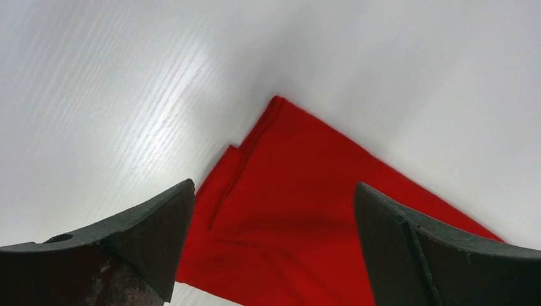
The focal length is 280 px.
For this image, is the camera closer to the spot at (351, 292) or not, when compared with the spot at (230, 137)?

nope

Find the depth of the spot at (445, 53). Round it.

23 centimetres

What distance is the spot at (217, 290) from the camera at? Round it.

26 centimetres

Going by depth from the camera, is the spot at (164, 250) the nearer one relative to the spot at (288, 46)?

yep

